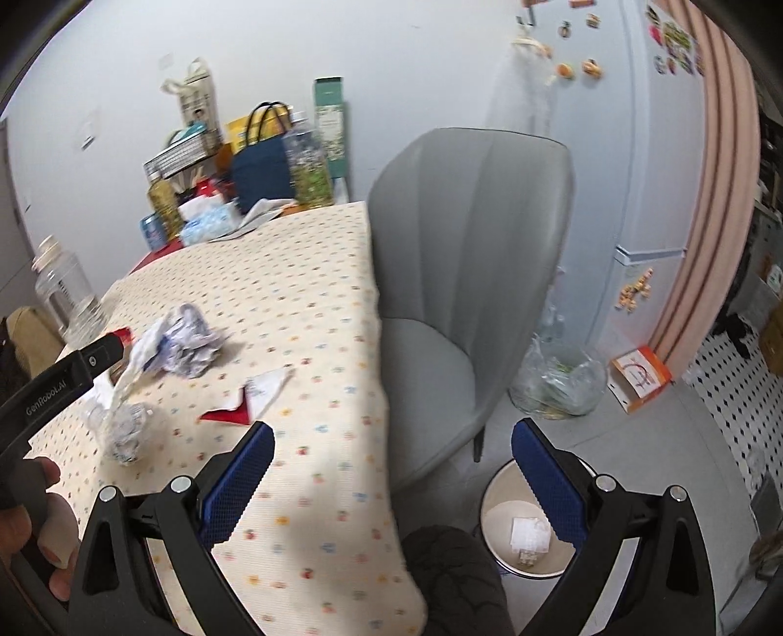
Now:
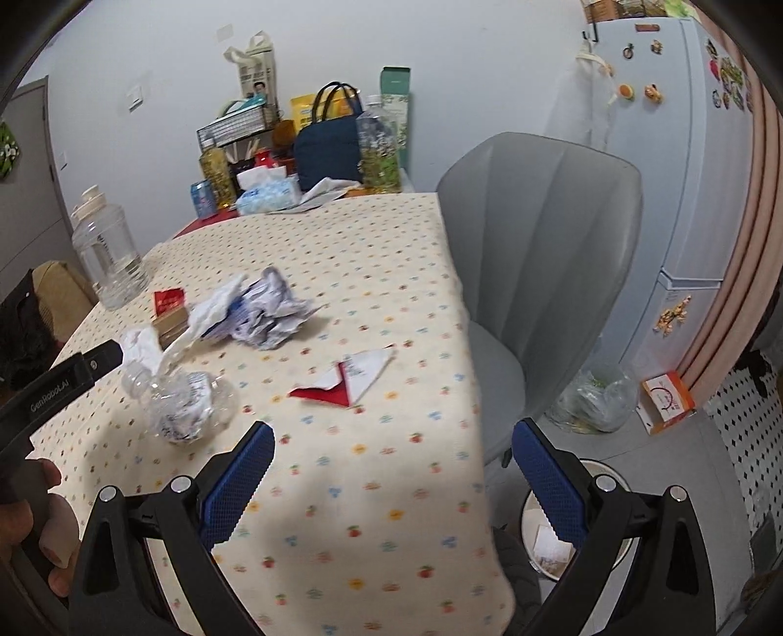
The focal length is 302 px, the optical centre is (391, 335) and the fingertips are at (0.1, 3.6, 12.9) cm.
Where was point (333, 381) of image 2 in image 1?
[235, 403]
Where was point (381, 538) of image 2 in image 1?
[271, 541]
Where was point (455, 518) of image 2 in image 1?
[335, 525]
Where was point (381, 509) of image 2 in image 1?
[271, 515]
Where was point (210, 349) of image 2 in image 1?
[152, 381]
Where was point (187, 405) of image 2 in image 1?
[130, 432]
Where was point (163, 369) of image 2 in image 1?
[115, 403]
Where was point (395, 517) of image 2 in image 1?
[282, 523]
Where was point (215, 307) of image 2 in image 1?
[146, 344]
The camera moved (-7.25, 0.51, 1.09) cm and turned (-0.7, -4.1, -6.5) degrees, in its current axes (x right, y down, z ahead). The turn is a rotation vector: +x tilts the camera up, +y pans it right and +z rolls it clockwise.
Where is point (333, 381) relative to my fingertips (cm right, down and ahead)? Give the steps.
In image 1: (235, 403)
Lens distortion: too large to triangulate
Depth by eye ≈ 21.7 cm
Right of the camera ≈ -4.3 cm
Down from the camera ≈ 3.4 cm
Offset = (right, down, depth) - fingertips = (-4.3, 3.4, 21.7) - (0.1, 3.6, 12.9) = (-4.4, -0.2, 8.8) cm
If I closed now, would that point be between the fingertips? no
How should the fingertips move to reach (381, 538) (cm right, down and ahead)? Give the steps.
In image 1: (271, 541)
Lens distortion: too large to triangulate
Depth by eye ≈ 14.0 cm
Right of the camera ≈ -0.5 cm
Down from the camera ≈ 11.3 cm
Offset = (right, down, depth) - fingertips = (-0.5, 11.3, 14.0) - (0.1, 3.6, 12.9) = (-0.6, 7.7, 1.1) cm
If I closed now, would that point be between the fingertips? no
